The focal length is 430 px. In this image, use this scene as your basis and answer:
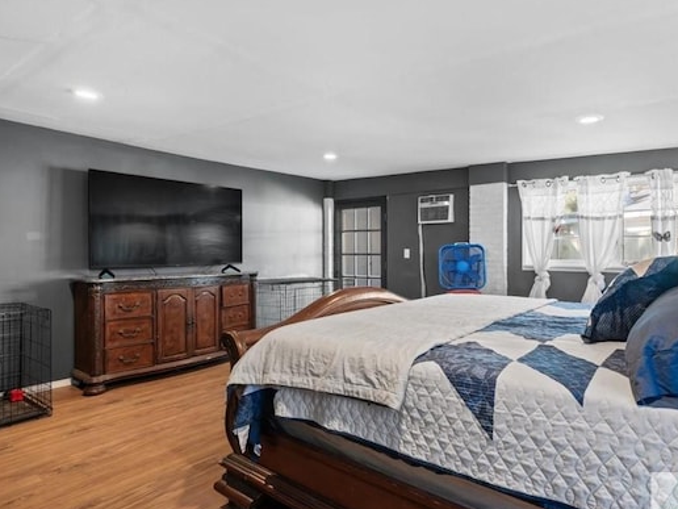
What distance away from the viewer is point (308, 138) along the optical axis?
160 inches

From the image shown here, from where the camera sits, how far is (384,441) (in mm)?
1573

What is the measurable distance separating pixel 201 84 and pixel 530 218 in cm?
380

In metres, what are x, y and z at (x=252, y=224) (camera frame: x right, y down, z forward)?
(-1.09, -0.39, 5.60)

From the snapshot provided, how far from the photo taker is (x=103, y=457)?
103 inches

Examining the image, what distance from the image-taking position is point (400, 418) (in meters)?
1.53

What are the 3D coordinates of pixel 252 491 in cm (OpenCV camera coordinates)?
(-38, 106, 198)

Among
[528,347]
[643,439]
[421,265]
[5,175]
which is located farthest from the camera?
[421,265]

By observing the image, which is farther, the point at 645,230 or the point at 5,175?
the point at 645,230

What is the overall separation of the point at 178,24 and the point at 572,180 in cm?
425

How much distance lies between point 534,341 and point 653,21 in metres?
1.55

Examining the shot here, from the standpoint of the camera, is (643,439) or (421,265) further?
(421,265)

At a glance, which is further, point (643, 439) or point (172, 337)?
point (172, 337)

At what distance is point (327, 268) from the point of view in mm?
6620

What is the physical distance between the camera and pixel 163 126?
3746 millimetres

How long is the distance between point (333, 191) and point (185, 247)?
264 centimetres

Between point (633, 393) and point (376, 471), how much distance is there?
922 mm

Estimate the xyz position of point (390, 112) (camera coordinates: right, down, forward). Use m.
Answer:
(0.40, -1.08, 3.25)

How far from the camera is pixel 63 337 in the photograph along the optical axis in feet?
13.0

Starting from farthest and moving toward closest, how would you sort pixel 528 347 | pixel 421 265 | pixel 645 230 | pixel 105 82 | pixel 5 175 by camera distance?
pixel 421 265 → pixel 645 230 → pixel 5 175 → pixel 105 82 → pixel 528 347

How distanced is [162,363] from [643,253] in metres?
4.97

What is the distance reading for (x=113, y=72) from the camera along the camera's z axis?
2605 mm

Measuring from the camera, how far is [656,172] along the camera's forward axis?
13.6 ft
